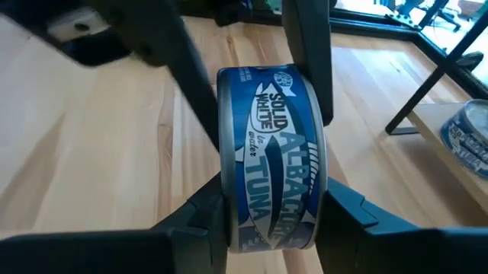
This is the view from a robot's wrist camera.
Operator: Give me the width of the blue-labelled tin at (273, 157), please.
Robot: about 3.3cm
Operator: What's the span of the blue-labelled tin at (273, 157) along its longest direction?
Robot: about 6.6cm
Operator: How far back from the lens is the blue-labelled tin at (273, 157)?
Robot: about 7.8cm
